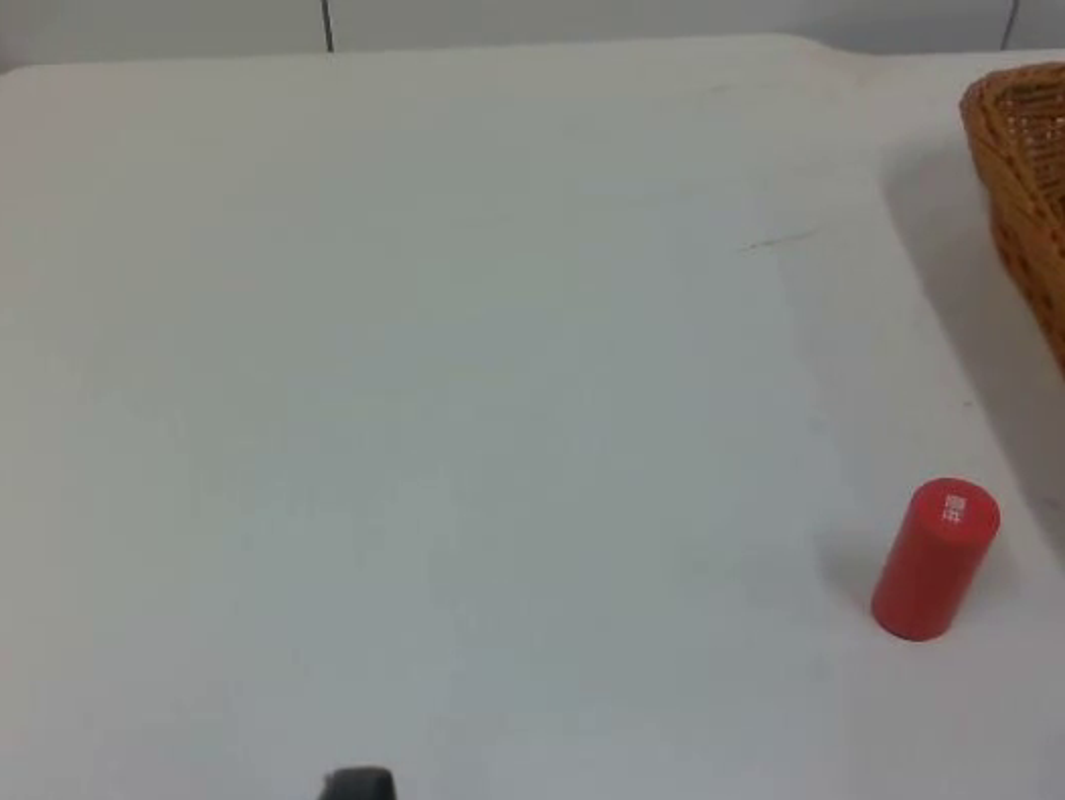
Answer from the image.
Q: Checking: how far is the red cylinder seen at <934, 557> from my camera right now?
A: 43.0 cm
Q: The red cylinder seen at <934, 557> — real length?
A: 6.4 cm
